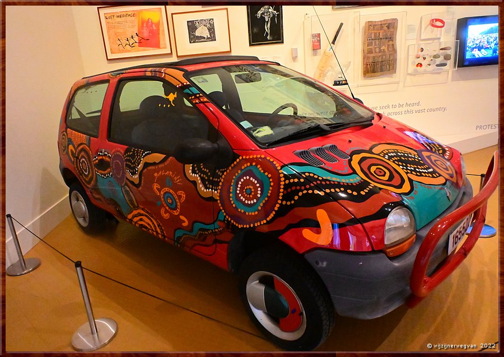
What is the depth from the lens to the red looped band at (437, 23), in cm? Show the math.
Edge pixels: (429, 22), (445, 24)
True size parallel to the image plane ~ 13.9 cm
Apparent size = sqrt((445 - 429)**2 + (24 - 22)**2) = 16 px
Focal length ~ 350 px
Distance from the camera = focal length * true size / apparent size = 350 * 13.9 / 16 = 304.1 cm
